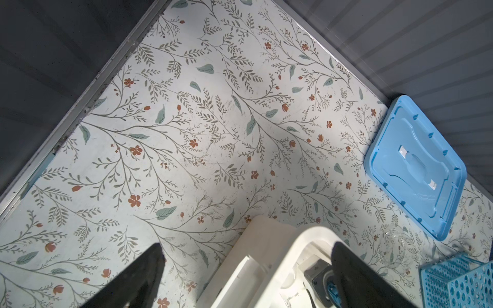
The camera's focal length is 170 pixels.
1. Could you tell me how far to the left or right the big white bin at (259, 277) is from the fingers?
14 millimeters right
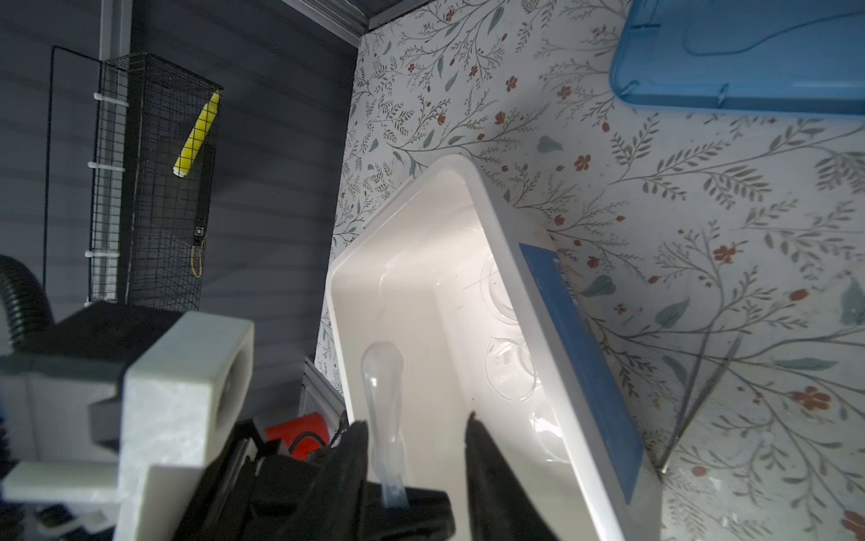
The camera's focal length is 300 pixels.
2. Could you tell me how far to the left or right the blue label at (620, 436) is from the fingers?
157 millimeters right
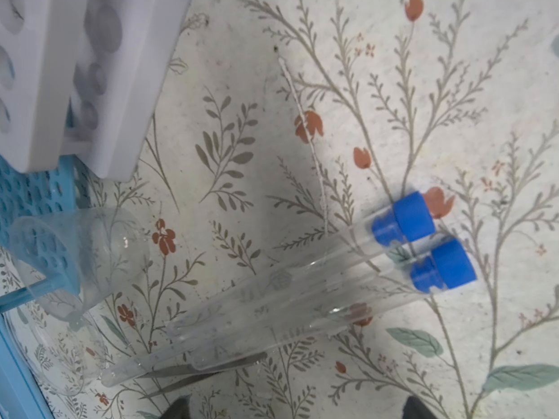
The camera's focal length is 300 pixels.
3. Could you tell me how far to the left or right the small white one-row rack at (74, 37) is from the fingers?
74 millimeters left
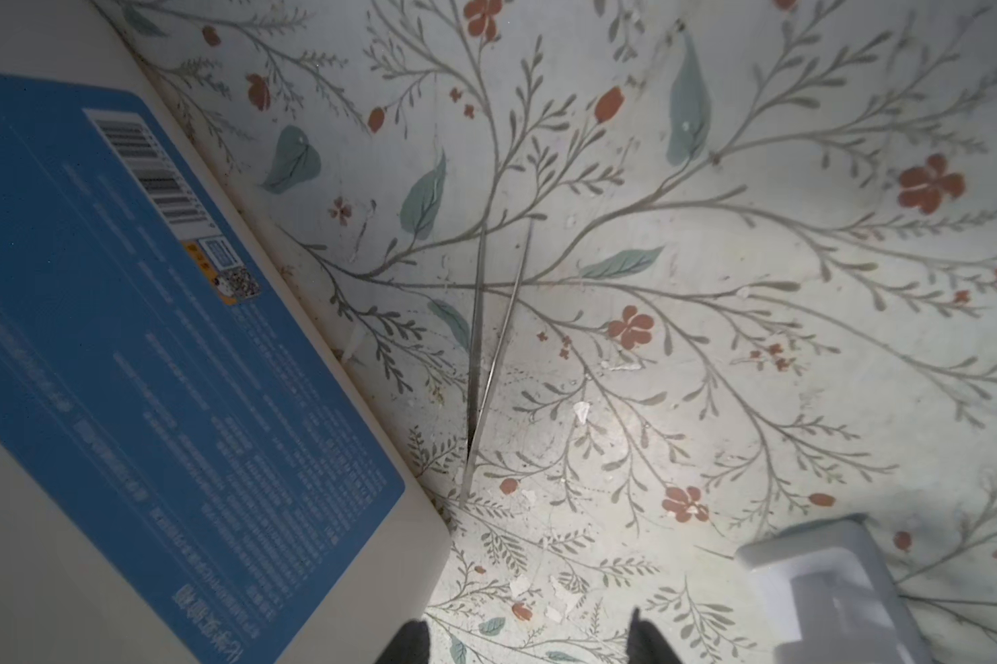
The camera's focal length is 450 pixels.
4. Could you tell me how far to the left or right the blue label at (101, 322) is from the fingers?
115 millimeters left
